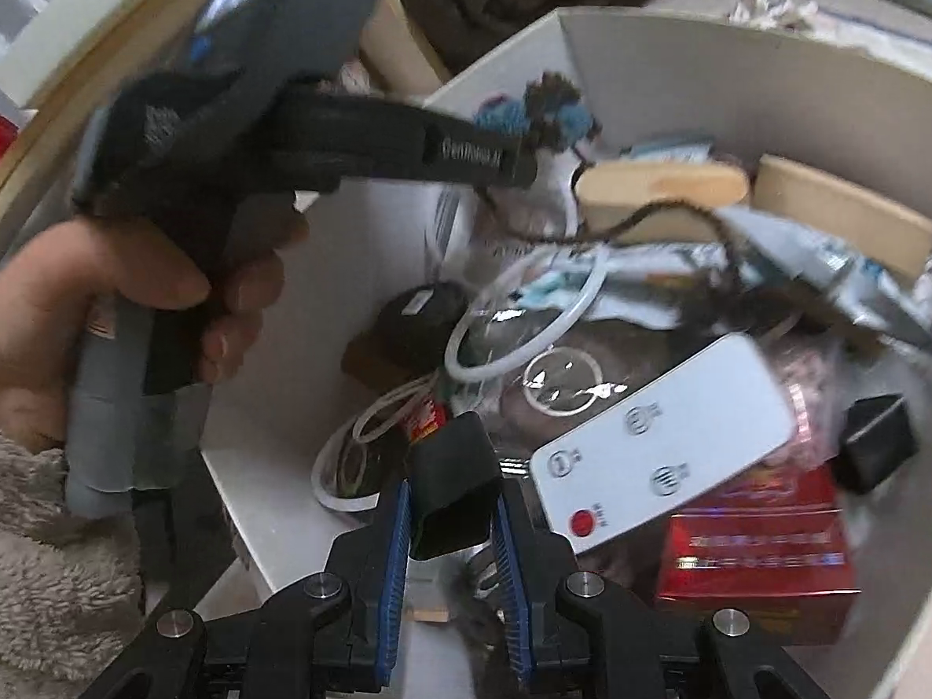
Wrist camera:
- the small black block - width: 23 mm
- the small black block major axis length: 35 mm
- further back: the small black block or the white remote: The white remote
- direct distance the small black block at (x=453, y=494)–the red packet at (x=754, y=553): 82 mm
